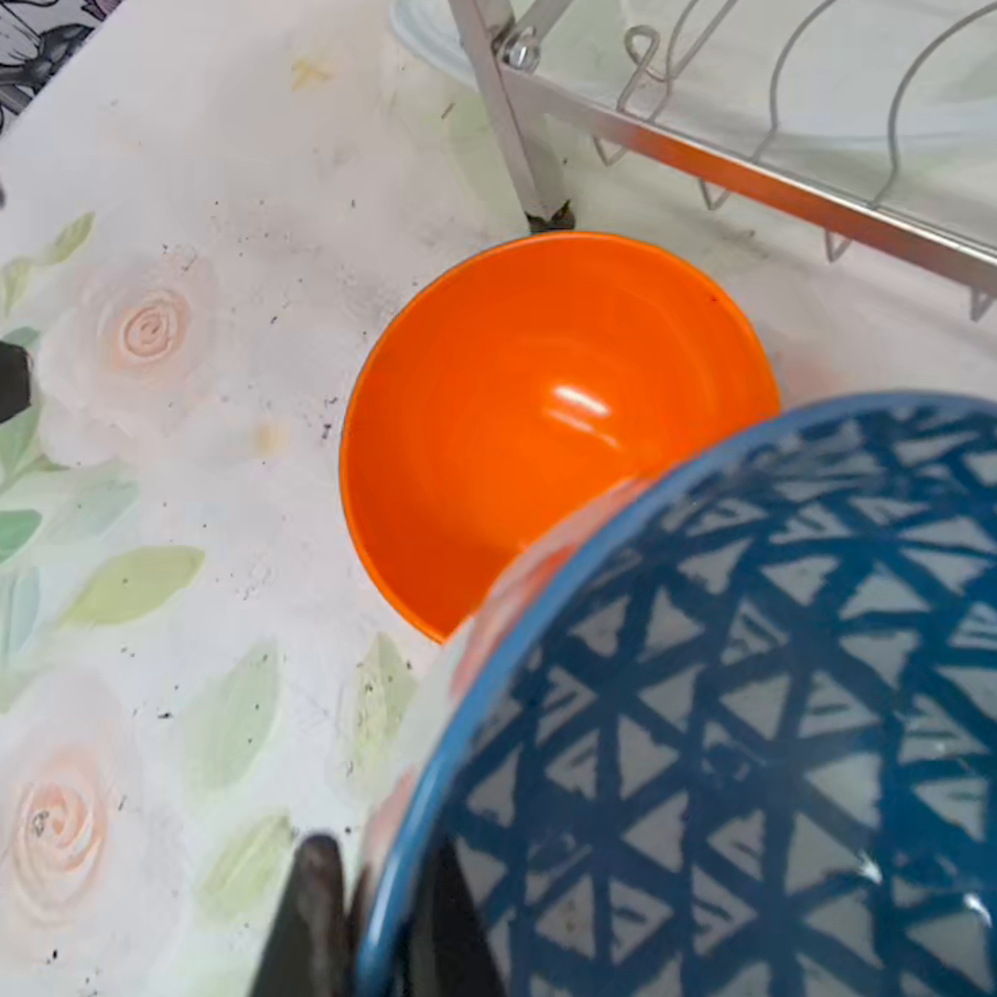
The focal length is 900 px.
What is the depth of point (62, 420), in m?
0.378
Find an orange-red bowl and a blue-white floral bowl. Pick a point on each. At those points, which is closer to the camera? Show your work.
Orange-red bowl: pixel (575, 360), depth ≈ 27.1 cm
Blue-white floral bowl: pixel (853, 787), depth ≈ 12.8 cm
Comparison: 12.8 < 27.1
Closer: blue-white floral bowl
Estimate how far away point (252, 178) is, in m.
0.398
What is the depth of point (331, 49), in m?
0.416
